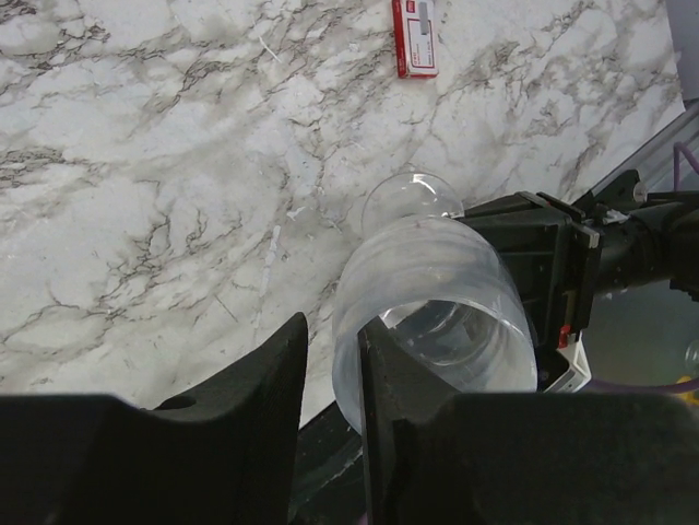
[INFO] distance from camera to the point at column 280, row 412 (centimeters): 8.4
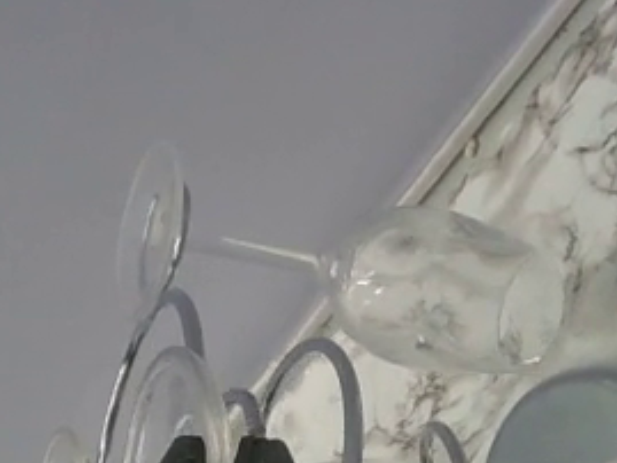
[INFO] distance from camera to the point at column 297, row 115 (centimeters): 55.8
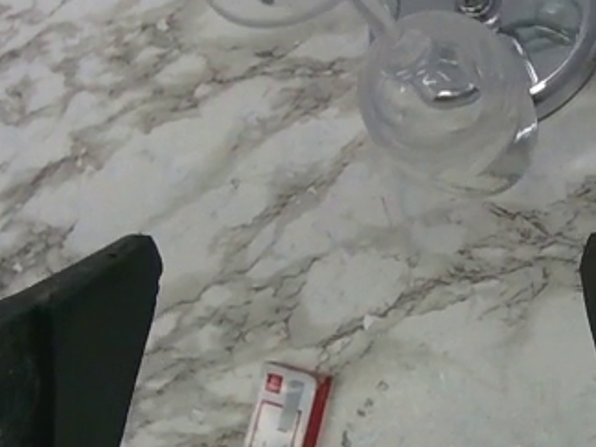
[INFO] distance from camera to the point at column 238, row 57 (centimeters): 51.0
